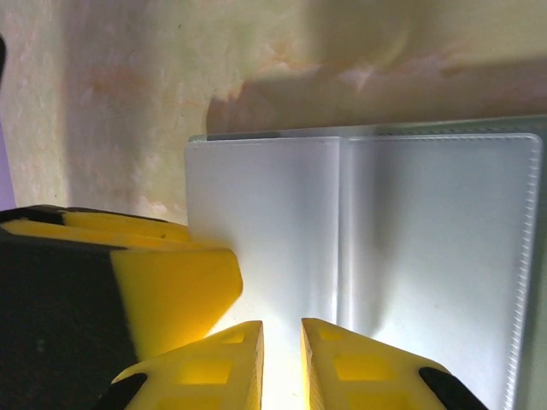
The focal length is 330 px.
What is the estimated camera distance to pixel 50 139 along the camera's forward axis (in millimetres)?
333

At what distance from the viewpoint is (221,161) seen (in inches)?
6.16

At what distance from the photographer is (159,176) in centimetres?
21.2

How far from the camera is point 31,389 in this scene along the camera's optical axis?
8.0 cm

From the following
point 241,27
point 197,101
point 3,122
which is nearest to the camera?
point 241,27

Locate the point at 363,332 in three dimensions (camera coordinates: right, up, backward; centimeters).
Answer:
(3.2, -4.7, -12.2)

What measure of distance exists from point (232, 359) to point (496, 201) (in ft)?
0.257

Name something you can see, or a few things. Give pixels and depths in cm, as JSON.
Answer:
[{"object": "pockets", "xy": [427, 256], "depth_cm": 10.2}]

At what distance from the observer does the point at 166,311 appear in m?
0.086

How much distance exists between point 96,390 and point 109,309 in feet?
0.076

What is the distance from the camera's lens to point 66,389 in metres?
0.082

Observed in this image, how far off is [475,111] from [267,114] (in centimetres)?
8.0

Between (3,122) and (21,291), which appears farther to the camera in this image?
(3,122)

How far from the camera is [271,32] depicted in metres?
0.137

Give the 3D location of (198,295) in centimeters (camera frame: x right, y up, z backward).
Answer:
(-2.2, -2.5, -9.4)

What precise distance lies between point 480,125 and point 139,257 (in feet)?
0.327

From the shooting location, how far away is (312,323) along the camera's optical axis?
0.282ft

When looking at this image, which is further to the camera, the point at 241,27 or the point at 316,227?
the point at 241,27
